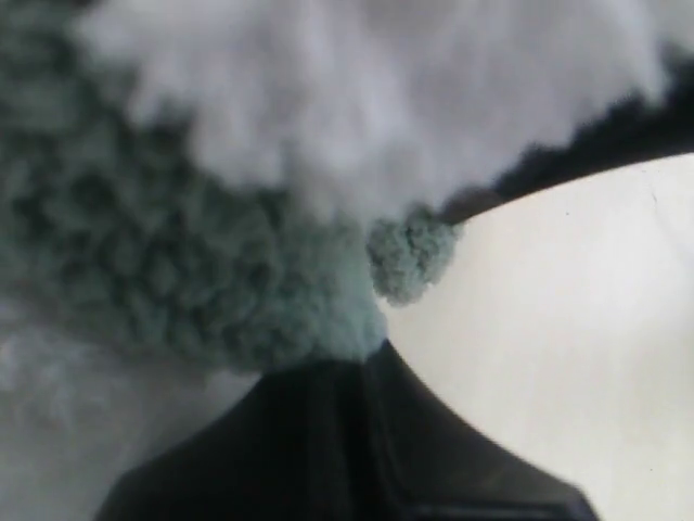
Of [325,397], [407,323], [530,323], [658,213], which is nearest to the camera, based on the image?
[325,397]

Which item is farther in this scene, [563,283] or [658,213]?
[658,213]

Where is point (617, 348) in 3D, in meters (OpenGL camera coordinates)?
(0.140, -0.058, -0.276)

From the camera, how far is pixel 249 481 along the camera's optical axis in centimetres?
5.5

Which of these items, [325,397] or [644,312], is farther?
[644,312]

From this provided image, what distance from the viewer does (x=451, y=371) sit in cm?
20.9

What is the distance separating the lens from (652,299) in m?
0.31

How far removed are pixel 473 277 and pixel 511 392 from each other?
5.0cm

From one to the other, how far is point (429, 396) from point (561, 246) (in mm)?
225

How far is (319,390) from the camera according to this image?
0.08 m

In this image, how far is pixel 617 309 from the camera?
0.952ft

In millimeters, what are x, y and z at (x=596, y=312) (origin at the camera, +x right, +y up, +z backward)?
(130, -39, -279)

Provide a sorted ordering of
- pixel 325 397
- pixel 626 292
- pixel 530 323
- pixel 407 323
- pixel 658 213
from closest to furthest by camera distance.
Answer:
1. pixel 325 397
2. pixel 407 323
3. pixel 530 323
4. pixel 626 292
5. pixel 658 213

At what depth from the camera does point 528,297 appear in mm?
253

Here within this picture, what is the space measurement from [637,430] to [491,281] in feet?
0.34

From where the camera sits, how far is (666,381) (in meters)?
0.29

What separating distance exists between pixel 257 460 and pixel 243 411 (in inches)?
0.59

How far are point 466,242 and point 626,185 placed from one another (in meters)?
0.17

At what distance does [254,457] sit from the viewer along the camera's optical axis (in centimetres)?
6.1

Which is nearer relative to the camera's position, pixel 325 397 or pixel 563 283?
pixel 325 397

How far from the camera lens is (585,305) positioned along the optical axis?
0.28 meters

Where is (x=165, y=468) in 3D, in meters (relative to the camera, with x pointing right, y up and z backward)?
(-0.019, -0.025, -0.058)
